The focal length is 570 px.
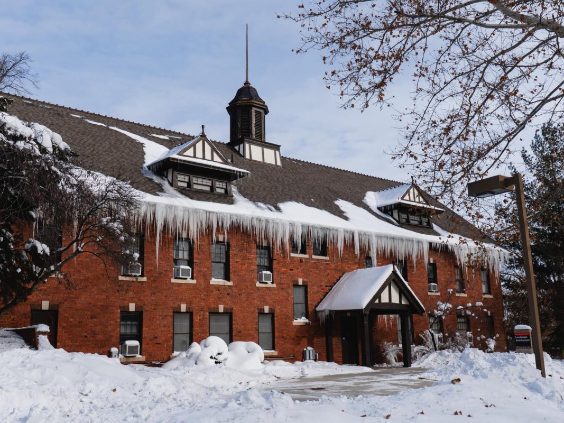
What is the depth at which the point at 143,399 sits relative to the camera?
10013 mm

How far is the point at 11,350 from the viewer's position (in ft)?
37.5

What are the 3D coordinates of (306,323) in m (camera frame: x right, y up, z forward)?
(1.00, -4.59, 23.32)

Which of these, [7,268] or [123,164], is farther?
[123,164]

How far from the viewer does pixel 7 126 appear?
12366 mm

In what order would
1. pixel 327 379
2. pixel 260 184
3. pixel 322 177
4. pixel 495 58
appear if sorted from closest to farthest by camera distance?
1. pixel 495 58
2. pixel 327 379
3. pixel 260 184
4. pixel 322 177

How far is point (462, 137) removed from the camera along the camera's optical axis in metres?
12.0

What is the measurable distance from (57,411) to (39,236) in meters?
6.70

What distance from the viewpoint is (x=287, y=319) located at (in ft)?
74.7

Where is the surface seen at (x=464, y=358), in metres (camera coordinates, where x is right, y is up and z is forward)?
(5.85, -4.72, 18.28)

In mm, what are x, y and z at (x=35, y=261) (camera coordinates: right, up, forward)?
(-6355, -1303, 14581)

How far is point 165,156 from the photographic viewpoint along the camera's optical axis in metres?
21.4

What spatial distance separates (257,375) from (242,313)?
192 inches

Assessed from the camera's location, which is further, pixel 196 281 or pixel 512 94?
pixel 196 281

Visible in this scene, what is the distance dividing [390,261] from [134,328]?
42.0 ft

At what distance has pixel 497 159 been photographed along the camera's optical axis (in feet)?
39.7

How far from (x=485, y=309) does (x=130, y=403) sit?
82.2ft

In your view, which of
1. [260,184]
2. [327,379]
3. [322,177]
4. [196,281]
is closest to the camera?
[327,379]

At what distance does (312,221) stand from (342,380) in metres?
7.87

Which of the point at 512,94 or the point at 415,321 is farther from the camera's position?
the point at 415,321

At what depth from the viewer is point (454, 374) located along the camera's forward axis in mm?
15246

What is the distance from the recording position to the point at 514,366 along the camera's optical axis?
42.6ft

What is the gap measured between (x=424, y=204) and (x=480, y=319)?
7182 mm
